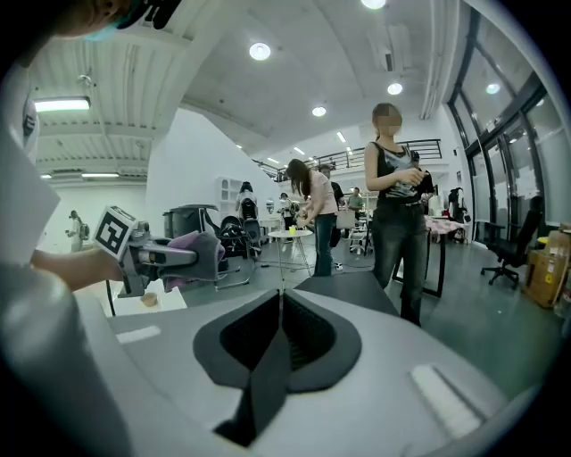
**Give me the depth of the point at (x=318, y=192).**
1341 mm

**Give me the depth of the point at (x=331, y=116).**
5173 mm

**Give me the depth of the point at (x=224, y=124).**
5754 mm

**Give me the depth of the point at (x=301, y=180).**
1356 mm

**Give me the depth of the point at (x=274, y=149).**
8201 mm

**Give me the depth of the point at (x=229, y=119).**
5395 mm

